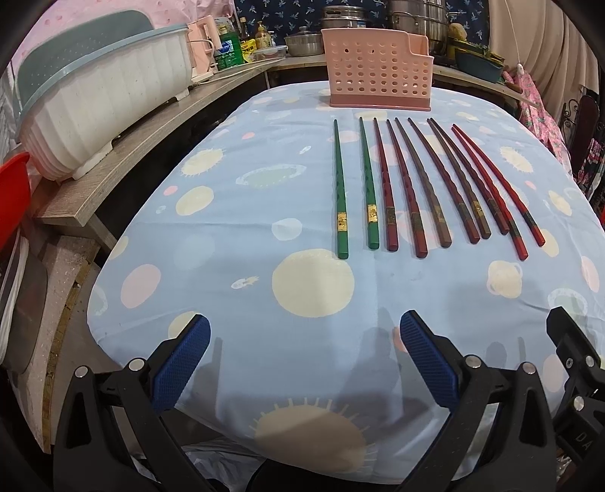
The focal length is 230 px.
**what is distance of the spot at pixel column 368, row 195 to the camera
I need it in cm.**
18.9 cm

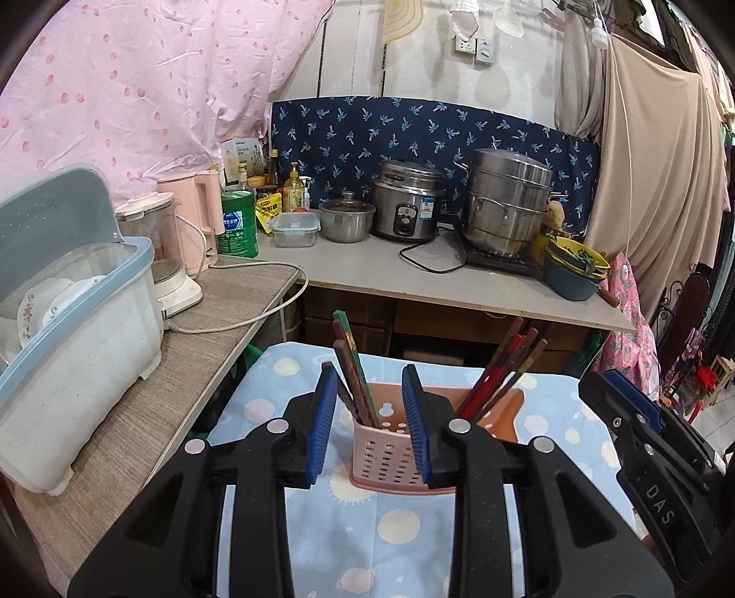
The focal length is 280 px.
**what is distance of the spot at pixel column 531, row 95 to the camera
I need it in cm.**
86.3 cm

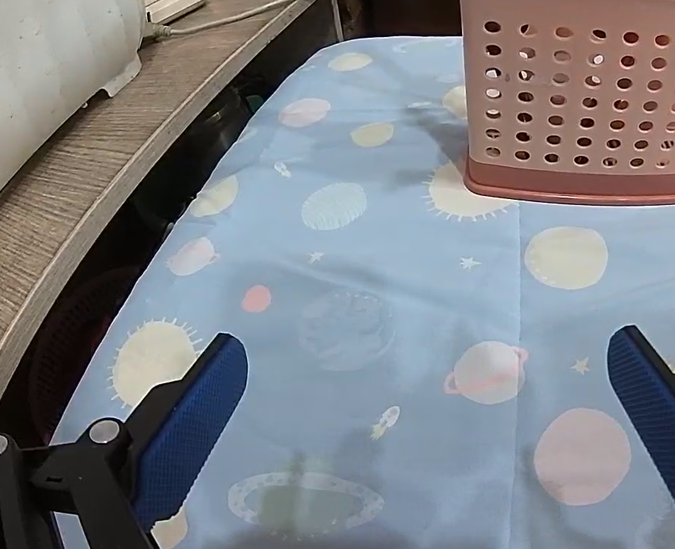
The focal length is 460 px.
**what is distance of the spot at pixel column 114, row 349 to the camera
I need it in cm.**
27.7 cm

